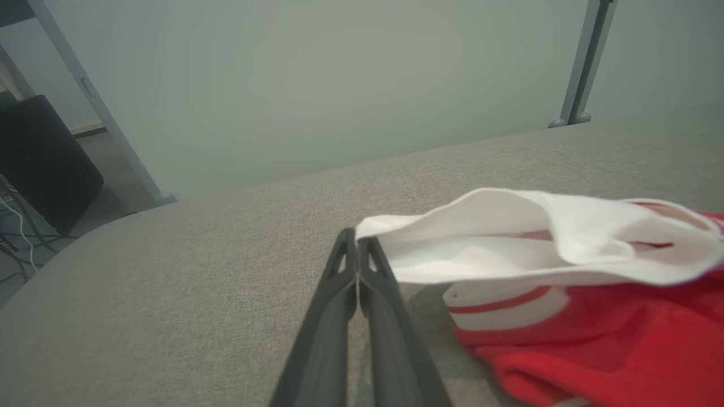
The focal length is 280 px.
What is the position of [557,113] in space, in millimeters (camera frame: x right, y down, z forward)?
(459, -238, 634)

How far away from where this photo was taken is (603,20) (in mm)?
528

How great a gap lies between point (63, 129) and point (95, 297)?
1.536 m

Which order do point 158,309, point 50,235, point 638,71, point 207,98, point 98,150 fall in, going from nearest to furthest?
point 158,309 < point 207,98 < point 638,71 < point 50,235 < point 98,150

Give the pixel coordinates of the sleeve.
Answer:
(509, 237)

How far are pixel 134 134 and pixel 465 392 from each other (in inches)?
28.25

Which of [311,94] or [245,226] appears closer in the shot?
[245,226]

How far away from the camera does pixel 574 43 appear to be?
21.41 inches

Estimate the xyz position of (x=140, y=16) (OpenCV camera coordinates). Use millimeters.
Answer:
(-368, -334, 440)

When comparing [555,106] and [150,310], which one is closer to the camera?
[150,310]

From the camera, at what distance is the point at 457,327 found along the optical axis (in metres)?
0.141

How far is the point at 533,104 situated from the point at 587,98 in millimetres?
143

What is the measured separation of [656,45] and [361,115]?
26.46 inches

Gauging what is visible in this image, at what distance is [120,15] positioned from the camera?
436 millimetres

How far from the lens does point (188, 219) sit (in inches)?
11.70

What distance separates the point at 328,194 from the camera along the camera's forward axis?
0.937 feet

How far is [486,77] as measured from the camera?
1.858 ft

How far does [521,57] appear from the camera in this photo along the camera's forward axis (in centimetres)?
54.9
